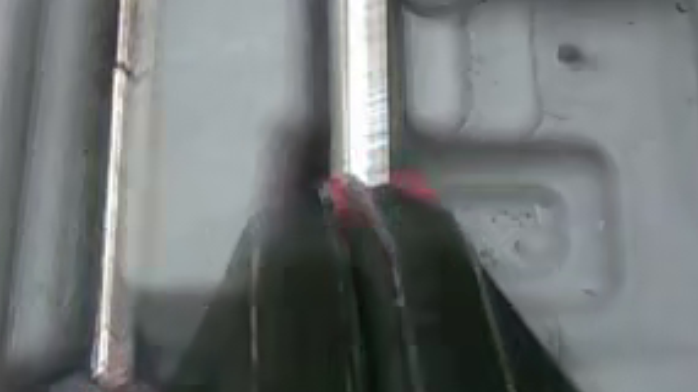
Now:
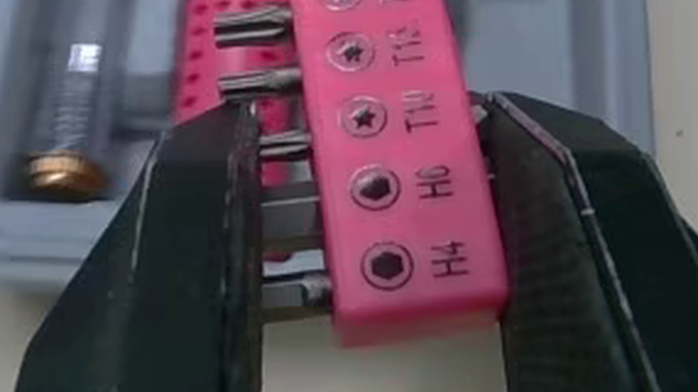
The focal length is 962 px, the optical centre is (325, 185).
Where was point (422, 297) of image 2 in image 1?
out of view
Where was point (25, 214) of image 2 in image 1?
out of view
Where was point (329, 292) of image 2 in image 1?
out of view
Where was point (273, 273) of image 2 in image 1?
out of view
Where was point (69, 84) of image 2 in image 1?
out of view
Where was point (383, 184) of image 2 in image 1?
out of view
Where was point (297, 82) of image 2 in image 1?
out of view
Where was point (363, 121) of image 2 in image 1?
out of view
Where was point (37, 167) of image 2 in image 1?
out of view
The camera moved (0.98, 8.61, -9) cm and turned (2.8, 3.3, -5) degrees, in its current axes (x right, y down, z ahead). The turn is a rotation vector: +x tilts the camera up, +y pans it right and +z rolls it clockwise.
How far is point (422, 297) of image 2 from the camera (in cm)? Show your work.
Same point in image 1: out of view, so can't triangulate
Depth by eye ≈ 8.5 cm
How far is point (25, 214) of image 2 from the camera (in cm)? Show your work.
Same point in image 1: out of view, so can't triangulate
Depth by eye ≈ 15.6 cm
